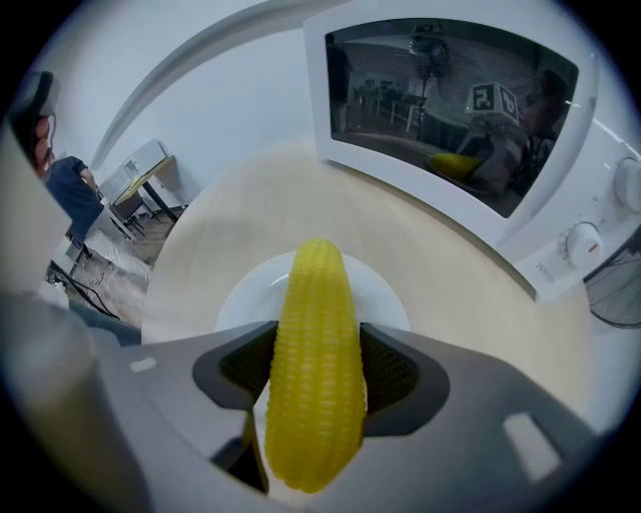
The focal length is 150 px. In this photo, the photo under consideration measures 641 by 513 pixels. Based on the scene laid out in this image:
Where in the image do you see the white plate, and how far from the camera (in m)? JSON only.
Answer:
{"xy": [388, 296], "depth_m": 0.113}

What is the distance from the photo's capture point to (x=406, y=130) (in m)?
0.135

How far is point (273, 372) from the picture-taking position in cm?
8.0

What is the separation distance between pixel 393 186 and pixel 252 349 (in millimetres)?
266

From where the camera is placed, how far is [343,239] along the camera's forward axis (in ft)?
0.536

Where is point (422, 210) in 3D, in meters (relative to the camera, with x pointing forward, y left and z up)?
(0.183, -0.141, 0.057)

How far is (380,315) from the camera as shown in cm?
10.7

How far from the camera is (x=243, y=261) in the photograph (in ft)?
0.515

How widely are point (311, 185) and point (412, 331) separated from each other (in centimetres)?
23.2

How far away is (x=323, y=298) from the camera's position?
0.100 m

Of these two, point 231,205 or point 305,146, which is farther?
point 305,146

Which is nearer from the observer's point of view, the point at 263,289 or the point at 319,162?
the point at 263,289

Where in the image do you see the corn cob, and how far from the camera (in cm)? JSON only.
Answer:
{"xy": [314, 300], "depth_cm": 9.9}

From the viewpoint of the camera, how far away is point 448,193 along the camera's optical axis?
0.139 metres

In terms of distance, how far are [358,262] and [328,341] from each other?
0.073 m

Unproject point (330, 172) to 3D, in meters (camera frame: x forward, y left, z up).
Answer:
(0.256, -0.018, 0.144)

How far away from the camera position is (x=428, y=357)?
0.053m

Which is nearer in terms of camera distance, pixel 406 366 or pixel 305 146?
pixel 406 366

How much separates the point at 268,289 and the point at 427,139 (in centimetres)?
22.6
